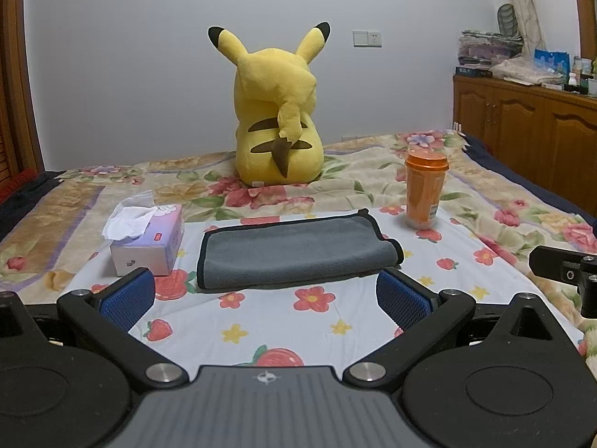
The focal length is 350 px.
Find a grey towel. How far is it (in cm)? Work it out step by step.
Location: (295, 250)
Opposite edges: (196, 265), (393, 240)
Apparent size = sqrt((393 - 196)^2 + (265 - 240)^2) = 199 px
True size: about 29.5 cm
Distance = focal length * true size / apparent size = 350 * 29.5 / 199 = 51.9 cm
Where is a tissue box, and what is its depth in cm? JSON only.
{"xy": [147, 241], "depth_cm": 48.4}
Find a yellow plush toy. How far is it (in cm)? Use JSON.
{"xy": [277, 121], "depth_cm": 83.4}
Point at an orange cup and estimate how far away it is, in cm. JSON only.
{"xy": [425, 192], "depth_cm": 56.4}
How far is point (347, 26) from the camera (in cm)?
171.8
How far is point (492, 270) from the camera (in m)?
0.440
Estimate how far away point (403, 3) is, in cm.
168.5
